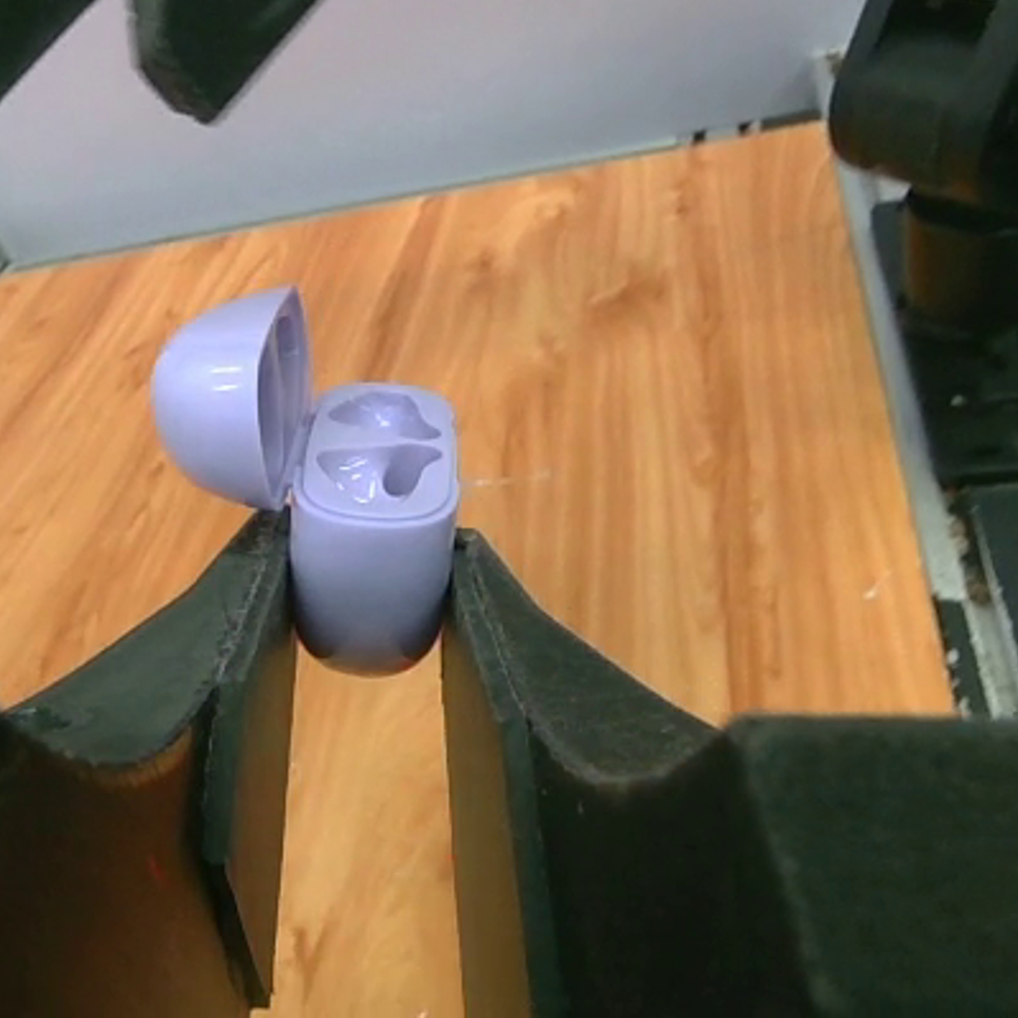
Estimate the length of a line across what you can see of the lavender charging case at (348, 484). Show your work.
Real span ≈ 4.7 cm
Edge pixels: (223, 307), (440, 613)
Apparent span = √((440 − 223)² + (613 − 307)²) = 375 px
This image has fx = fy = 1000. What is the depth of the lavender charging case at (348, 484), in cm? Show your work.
Distance = focal length × real span ÷ apparent span = 1000 × 4.7 ÷ 375 = 12.5 cm
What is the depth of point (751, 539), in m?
0.391
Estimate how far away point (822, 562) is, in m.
0.372
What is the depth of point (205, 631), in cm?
9.7
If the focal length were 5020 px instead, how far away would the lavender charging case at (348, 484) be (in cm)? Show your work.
Distance = focal length × real span ÷ apparent span = 5020 × 4.7 ÷ 375 = 62.9 cm
